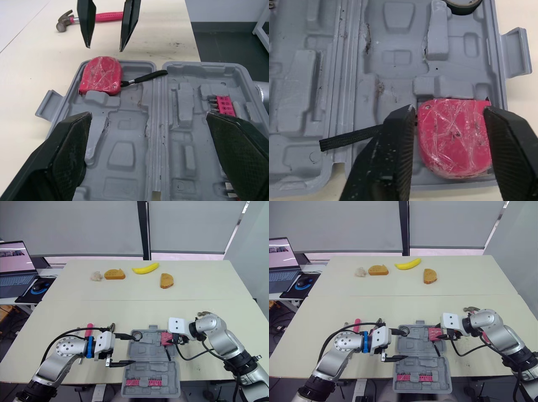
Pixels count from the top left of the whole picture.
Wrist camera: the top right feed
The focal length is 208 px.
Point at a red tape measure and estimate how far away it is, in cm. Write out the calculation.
Location: (452, 136)
Edges: (453, 98), (455, 178)
Size in pixels = √((455 − 453)² + (178 − 98)²) = 80 px
Physical size ≈ 5.7 cm
Depth = focal length × physical size ÷ size in pixels = 208 × 5.7 ÷ 80 = 14.8 cm
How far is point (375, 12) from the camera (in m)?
0.184
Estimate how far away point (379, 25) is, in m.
0.181
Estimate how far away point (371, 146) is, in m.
0.070
